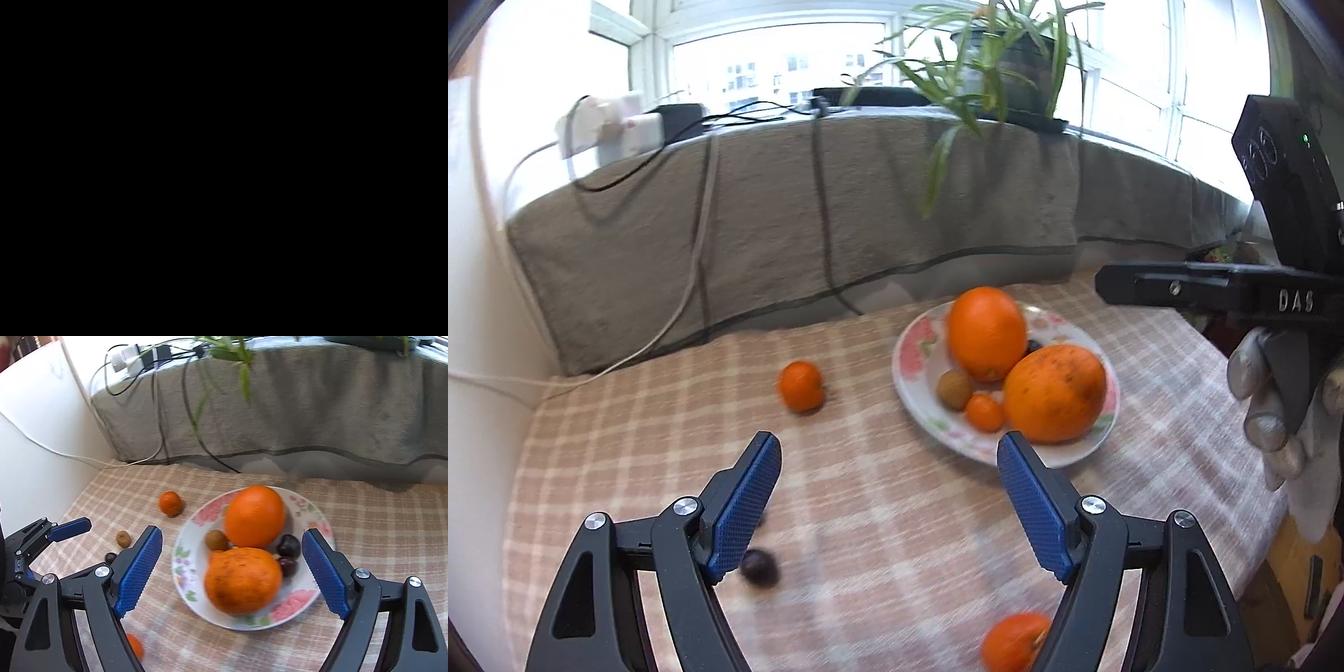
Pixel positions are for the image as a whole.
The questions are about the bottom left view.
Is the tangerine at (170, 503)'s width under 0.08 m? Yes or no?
yes

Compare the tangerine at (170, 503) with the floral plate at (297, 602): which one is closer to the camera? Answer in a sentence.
Of the tangerine at (170, 503) and the floral plate at (297, 602), the shallower in depth is the floral plate.

